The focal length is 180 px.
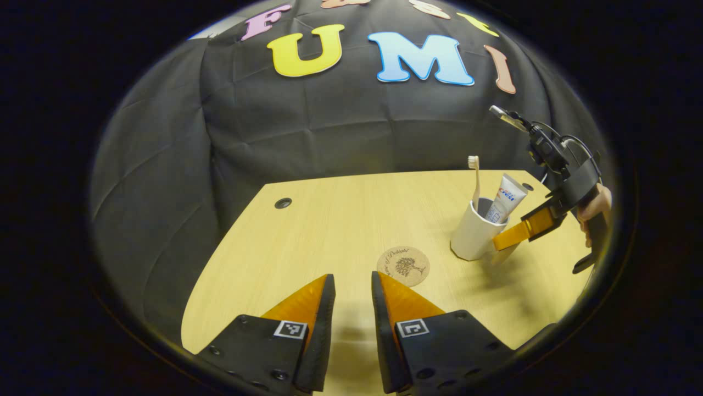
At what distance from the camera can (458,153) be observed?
22.78 inches

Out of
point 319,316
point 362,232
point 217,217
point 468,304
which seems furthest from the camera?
point 217,217

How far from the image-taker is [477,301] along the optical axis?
209 mm

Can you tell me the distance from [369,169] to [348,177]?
94 mm

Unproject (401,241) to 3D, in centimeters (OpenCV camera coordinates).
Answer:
(11.0, 10.0, 37.2)

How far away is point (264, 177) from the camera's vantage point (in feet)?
2.332

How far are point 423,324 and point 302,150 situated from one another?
2.252 ft

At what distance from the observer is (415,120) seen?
540mm

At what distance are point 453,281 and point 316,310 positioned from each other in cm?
29.6

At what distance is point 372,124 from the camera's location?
1.861ft

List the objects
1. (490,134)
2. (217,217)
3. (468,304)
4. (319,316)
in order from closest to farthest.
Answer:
(319,316), (468,304), (490,134), (217,217)

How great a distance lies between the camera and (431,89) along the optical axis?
461 millimetres

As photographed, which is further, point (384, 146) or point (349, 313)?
point (384, 146)

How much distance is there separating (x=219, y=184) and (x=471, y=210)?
3.375 ft

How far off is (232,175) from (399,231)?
2.627ft

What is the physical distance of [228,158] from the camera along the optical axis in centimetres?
66.6

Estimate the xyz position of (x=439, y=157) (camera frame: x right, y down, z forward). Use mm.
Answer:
(339, -196, 602)

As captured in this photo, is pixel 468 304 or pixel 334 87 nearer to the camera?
pixel 468 304

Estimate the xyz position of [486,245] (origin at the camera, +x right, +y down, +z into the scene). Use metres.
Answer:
(0.247, 0.090, 0.245)

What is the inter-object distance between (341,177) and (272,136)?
34.4 cm

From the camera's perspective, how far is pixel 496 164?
57.2 centimetres

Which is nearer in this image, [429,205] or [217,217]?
[429,205]

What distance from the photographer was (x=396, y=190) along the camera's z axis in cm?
54.2
